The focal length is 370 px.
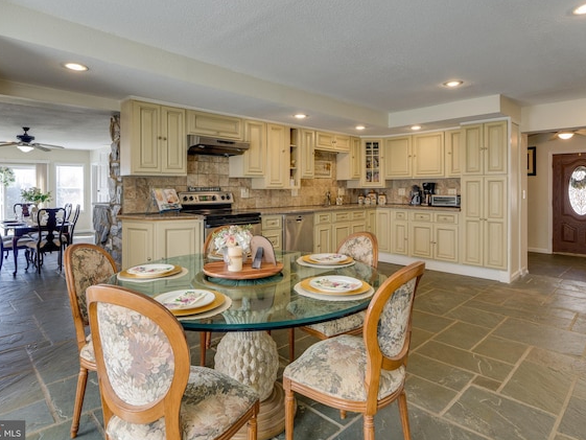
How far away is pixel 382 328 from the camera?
4.58ft

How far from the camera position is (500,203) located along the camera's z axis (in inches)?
191

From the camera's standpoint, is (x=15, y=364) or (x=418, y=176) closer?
(x=15, y=364)

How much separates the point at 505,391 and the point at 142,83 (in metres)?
3.59

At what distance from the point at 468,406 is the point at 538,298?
105 inches

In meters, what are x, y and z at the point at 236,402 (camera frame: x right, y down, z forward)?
(-0.20, 0.65, 1.31)

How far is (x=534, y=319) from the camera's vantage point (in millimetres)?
3419

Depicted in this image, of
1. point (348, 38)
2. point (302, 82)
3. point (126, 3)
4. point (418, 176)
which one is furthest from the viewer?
point (418, 176)

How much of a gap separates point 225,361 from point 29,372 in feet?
4.83

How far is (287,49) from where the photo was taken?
118 inches

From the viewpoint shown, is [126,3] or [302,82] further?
[302,82]

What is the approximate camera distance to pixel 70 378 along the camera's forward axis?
2.29 m

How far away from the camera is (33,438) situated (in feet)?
5.70

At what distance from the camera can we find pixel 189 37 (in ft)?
9.00

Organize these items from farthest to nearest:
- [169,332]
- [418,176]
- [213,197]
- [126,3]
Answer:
1. [418,176]
2. [213,197]
3. [126,3]
4. [169,332]

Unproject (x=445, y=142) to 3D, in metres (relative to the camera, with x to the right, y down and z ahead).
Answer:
(2.29, -1.16, 5.56)

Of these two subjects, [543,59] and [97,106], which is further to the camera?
[97,106]

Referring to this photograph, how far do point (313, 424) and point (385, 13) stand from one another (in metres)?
2.50

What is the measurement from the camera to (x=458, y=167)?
5468 millimetres

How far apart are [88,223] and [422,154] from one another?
883 cm

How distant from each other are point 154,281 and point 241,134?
10.6 feet

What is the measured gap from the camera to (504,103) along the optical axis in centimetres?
446

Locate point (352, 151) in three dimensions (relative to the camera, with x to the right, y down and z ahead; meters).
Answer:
(1.01, -1.17, 6.28)
